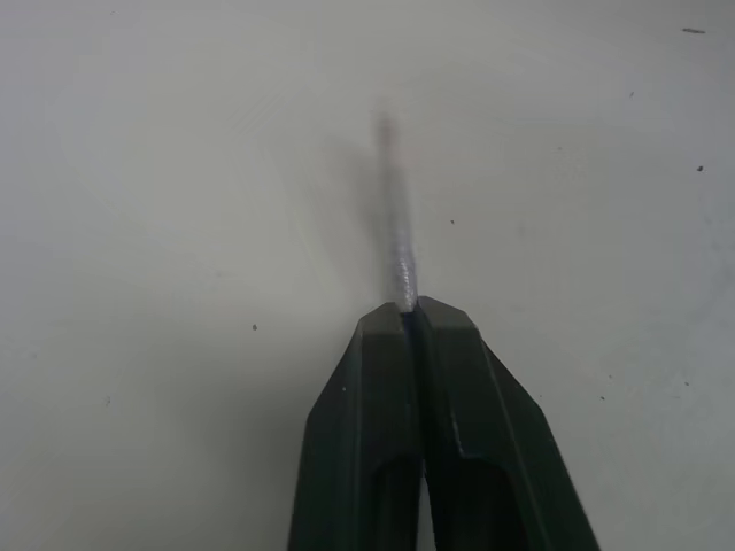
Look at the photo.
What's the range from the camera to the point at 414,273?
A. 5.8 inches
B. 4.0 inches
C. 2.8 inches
B
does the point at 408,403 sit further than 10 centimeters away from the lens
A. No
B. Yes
A
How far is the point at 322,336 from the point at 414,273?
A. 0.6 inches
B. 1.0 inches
B
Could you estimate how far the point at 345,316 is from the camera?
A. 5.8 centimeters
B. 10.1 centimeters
B
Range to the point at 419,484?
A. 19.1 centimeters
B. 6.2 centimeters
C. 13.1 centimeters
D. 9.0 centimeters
B
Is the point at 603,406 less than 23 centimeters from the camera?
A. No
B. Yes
B
